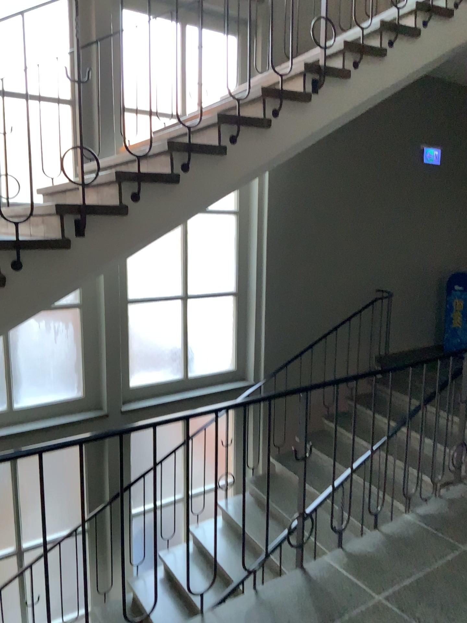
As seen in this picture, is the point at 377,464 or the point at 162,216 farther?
the point at 377,464

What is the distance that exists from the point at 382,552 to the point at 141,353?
9.69 feet

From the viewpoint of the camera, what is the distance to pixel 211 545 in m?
4.68

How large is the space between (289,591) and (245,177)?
2.16 metres

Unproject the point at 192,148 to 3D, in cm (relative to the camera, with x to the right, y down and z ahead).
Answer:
(-22, -85, 281)

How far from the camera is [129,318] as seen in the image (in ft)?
15.9

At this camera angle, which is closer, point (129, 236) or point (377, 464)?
point (129, 236)

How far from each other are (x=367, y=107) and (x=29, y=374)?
3.35 metres

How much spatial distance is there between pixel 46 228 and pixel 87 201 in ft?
1.46

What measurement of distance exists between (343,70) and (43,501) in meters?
3.94

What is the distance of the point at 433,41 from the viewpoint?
3.51 meters

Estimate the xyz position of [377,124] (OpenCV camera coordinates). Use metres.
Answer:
(1.09, -1.36, 3.91)

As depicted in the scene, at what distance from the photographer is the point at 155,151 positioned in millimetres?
2773

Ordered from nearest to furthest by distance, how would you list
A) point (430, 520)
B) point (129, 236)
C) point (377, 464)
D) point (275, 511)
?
point (129, 236) < point (430, 520) < point (377, 464) < point (275, 511)

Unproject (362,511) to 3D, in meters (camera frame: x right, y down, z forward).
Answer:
(1.01, 1.60, 4.01)

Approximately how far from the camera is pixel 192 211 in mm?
2869

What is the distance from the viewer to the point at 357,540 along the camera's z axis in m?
2.82

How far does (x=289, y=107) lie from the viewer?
3084 mm

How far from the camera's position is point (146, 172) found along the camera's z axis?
2.80 meters

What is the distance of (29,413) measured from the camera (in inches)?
171

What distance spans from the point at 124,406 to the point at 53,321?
104 centimetres

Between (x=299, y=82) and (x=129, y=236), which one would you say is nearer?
(x=129, y=236)

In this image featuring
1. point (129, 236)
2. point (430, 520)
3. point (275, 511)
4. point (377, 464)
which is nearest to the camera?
point (129, 236)
